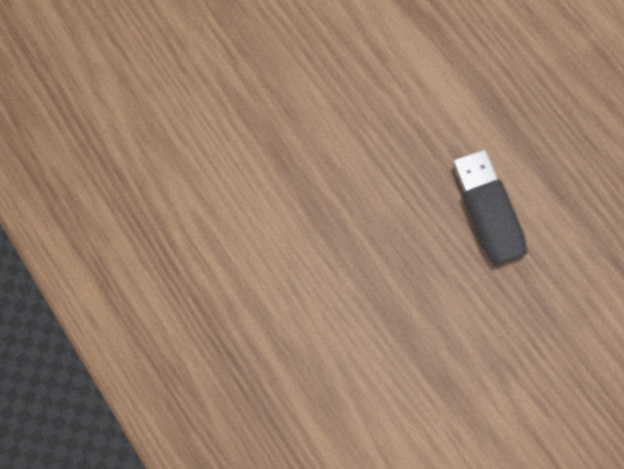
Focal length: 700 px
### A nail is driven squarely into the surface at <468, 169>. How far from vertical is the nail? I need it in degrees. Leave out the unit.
0

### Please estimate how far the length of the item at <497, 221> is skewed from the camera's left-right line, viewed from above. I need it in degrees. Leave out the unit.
71

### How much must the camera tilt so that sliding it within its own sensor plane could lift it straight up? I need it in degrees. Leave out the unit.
75

